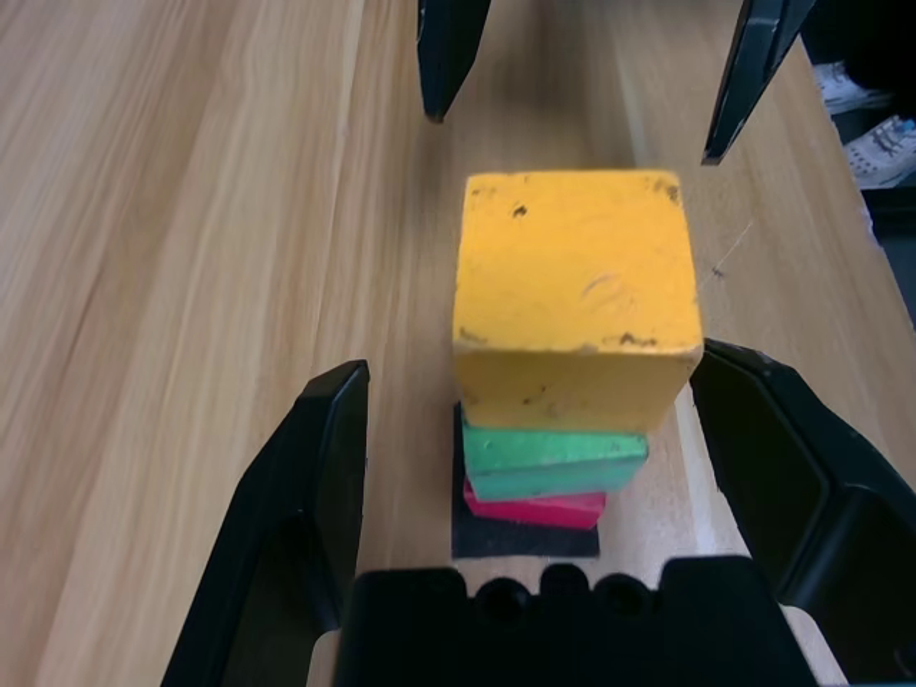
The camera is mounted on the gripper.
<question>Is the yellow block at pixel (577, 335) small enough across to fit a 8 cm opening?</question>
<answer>yes</answer>
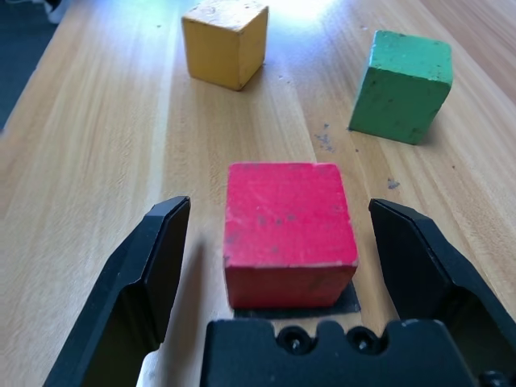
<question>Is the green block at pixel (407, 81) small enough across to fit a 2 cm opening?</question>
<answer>no</answer>
